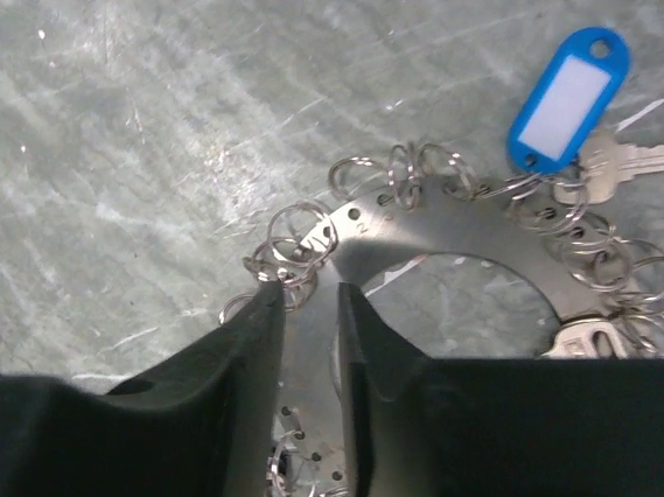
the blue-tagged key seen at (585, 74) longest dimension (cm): 4.9
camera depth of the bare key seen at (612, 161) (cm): 16.4
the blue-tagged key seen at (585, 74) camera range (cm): 15.6
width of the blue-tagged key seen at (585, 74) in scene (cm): 2.2
